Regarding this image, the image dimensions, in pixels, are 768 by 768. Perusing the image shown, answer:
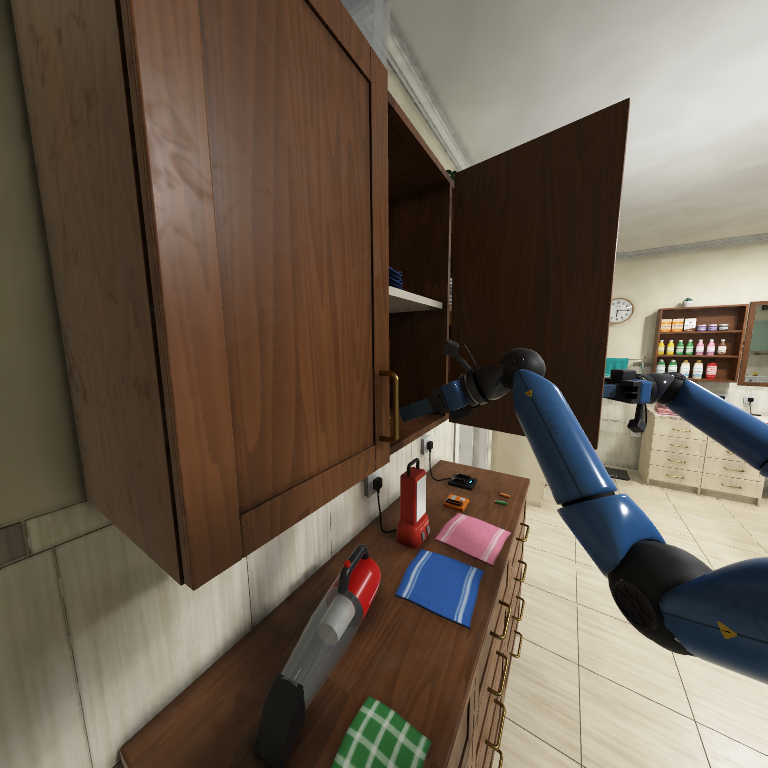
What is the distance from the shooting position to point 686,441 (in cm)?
294.6

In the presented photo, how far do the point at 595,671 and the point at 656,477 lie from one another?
2.593 meters

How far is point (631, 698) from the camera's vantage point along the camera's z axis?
1.277m

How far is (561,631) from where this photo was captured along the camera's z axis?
1576 mm

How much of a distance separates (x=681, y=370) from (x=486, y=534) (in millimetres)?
3710

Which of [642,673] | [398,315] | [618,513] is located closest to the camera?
[618,513]

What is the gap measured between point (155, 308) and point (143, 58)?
0.182 meters

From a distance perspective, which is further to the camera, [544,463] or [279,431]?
[544,463]

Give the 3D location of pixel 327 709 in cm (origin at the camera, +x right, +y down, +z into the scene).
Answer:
(-10.5, 60.4, 54.0)

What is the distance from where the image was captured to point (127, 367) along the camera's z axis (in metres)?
0.289

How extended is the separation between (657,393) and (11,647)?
1.192m

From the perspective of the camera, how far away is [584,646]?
149.8 centimetres

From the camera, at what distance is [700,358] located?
10.366ft

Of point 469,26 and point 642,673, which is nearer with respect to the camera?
point 469,26

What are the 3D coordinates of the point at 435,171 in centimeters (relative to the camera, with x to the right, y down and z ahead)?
(13.0, -53.6, 73.3)

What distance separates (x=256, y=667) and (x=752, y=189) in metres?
3.682

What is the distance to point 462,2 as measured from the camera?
2.928 ft

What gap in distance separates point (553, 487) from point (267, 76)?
0.593 metres

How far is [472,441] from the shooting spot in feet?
9.144

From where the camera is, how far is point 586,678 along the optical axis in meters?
1.355

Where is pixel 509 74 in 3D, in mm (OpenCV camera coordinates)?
(489, -1206, 1132)

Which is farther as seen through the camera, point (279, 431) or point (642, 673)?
point (642, 673)

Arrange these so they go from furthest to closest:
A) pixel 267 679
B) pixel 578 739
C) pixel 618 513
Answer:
pixel 578 739, pixel 267 679, pixel 618 513
